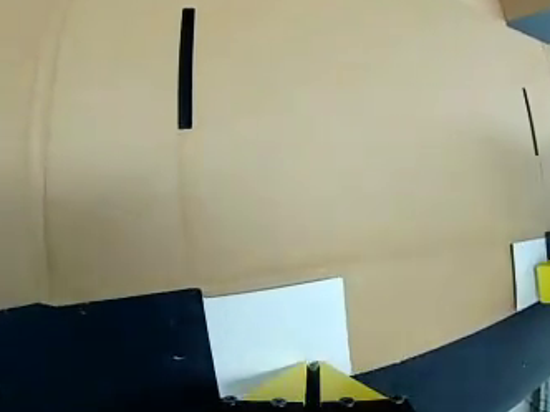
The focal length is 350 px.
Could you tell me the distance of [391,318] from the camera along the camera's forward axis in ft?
0.366

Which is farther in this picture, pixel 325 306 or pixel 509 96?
pixel 509 96

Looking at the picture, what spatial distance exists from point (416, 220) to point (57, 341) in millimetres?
126

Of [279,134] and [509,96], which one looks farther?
[509,96]

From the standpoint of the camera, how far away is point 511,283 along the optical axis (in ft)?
0.448

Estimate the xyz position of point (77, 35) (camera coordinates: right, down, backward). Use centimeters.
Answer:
(-6.7, -5.8, -9.4)

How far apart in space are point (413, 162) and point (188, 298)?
3.72 inches

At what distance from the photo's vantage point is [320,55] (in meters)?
0.123

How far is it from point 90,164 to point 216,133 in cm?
3.9

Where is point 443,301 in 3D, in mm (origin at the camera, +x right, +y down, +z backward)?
(65, 36, -120)

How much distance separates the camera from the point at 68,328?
8.0 cm

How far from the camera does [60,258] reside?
0.082 metres

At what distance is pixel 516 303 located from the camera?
0.447 feet

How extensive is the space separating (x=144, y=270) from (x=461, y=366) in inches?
4.92

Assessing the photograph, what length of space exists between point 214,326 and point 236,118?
63 millimetres

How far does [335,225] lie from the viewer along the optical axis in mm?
111

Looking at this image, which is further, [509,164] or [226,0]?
[509,164]

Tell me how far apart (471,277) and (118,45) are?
0.523 feet

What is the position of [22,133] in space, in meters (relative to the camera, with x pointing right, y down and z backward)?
(-0.076, -0.024, -0.084)

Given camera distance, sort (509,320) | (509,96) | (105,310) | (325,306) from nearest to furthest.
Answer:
1. (105,310)
2. (325,306)
3. (509,320)
4. (509,96)

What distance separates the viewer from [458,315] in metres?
0.122

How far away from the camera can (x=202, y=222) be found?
0.319ft

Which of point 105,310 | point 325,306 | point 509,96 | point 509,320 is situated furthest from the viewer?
point 509,96
